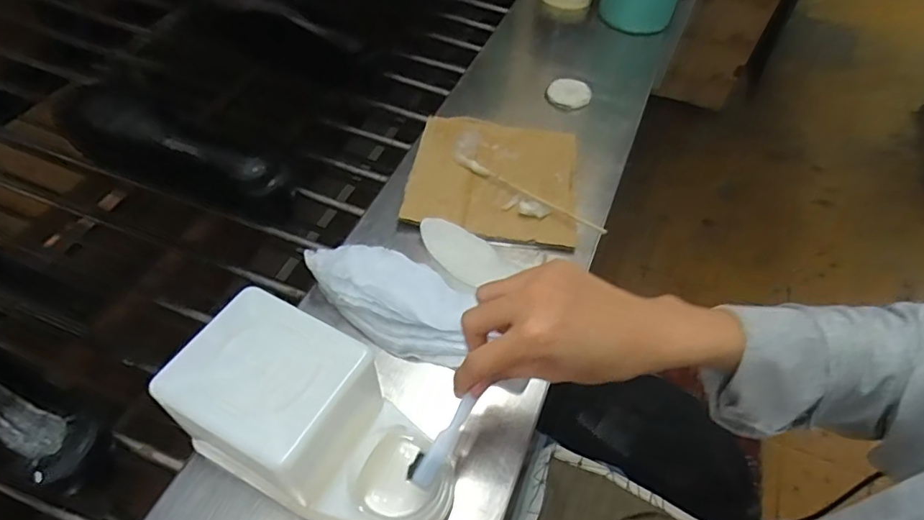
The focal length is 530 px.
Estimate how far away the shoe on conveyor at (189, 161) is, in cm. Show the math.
Edges: (56, 102), (293, 201)
Physical size ~ 28.7 cm
Size in the image = sqrt((293 - 56)**2 + (201 - 102)**2) = 257 px
Depth = focal length * physical size / size in the image = 530 * 28.7 / 257 = 59.2 cm
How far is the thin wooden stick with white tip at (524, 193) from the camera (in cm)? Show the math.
Edges: (455, 157), (602, 234)
Physical size ~ 17.9 cm
Size in the image = sqrt((602 - 455)**2 + (234 - 157)**2) = 166 px
Depth = focal length * physical size / size in the image = 530 * 17.9 / 166 = 57.2 cm
